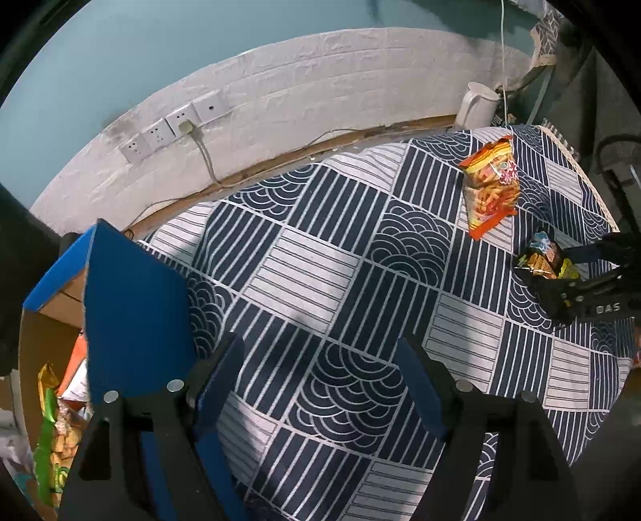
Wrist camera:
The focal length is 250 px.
Straight-line distance, the surface at (319,101) to the white kettle at pixel (479,106)?
1. 15.8 centimeters
2. 52.9 centimeters
3. 96.7 centimeters
4. 28.9 centimeters
=> 2. 52.9 centimeters
If I drew a straight line from the surface at (463,91) to the surface at (383,423), how long would it be?
1. 107.6 centimeters
2. 68.1 centimeters
=> 1. 107.6 centimeters
From where this photo was taken, how far away is the white kettle at pixel (479,106)?
1. 22.8 centimeters
2. 83.4 centimeters
3. 54.2 centimeters
4. 35.2 centimeters
=> 3. 54.2 centimeters
If I'm looking through this camera, how far away is the surface at (292,160)?
1. 114.7 centimeters
2. 171.8 centimeters
3. 257.1 centimeters
4. 76.7 centimeters
=> 4. 76.7 centimeters
Farther one, the surface at (442,371) or the surface at (463,91)?
1. the surface at (463,91)
2. the surface at (442,371)
=> 1. the surface at (463,91)
